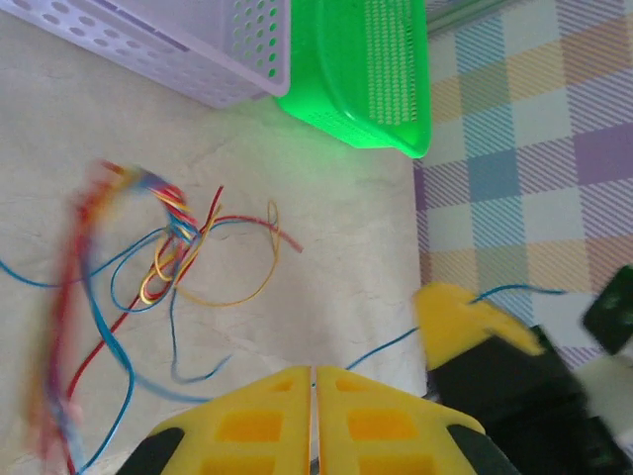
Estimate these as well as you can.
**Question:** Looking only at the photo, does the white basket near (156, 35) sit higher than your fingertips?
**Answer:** yes

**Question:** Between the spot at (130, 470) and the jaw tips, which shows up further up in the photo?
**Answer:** the jaw tips

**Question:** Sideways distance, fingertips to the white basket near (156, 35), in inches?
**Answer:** left by 3.8 inches

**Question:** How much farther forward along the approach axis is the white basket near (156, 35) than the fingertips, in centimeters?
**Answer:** 20.4 centimeters

